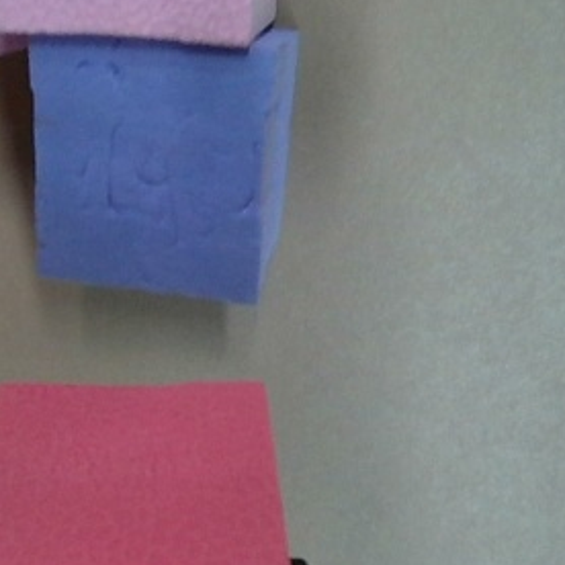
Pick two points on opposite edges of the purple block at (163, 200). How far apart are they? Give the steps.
Physical span ≈ 6.0 cm
Endpoints: (163, 44), (163, 293)
Apparent span = 293 - 44 = 249 px
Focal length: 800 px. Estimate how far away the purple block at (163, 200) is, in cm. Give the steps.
Depth = focal length · physical span / apparent span = 800 · 6.0 / 249 = 19.3 cm
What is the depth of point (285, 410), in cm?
27.4
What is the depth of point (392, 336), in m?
0.255
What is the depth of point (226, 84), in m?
0.179
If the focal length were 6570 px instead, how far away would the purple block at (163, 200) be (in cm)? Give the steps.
Depth = focal length · physical span / apparent span = 6570 · 6.0 / 249 = 158.3 cm
